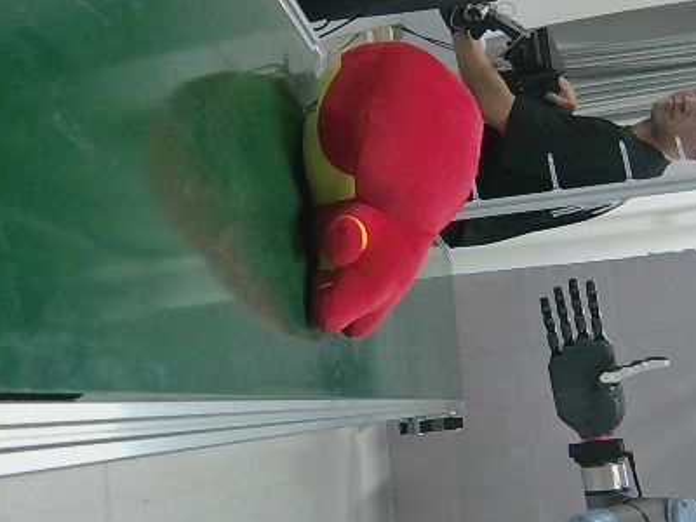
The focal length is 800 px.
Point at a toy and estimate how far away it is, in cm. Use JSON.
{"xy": [392, 138], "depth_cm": 48.2}
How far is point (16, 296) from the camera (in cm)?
20.7
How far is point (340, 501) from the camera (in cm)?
128.6
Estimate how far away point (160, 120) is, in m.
0.31
